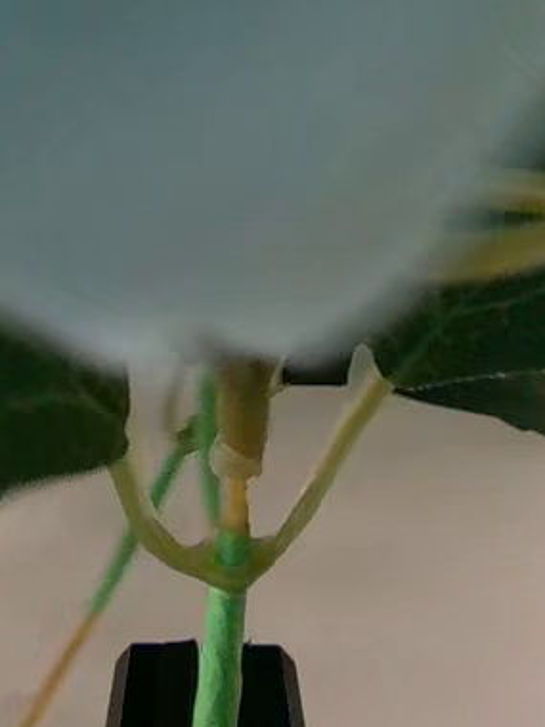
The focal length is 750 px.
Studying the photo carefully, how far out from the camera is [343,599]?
0.208m

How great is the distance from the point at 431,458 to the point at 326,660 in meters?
0.061

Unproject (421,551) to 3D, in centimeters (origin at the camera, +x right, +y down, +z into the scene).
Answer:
(4.0, 5.1, 21.4)

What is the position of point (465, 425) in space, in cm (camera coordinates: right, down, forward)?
(5.5, 1.7, 22.2)

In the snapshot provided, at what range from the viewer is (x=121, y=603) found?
0.196 meters

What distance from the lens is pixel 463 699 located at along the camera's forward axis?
21.1 centimetres

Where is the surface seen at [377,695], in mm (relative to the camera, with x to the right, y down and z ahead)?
(27, 86, 206)

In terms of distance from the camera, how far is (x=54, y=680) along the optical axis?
190 millimetres

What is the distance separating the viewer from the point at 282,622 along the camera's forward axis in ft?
0.668

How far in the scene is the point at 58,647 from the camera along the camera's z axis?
191 millimetres

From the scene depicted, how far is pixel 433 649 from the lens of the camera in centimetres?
21.1

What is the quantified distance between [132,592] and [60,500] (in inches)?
1.18

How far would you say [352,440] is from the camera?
214 mm

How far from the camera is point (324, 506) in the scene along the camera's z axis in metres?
0.211
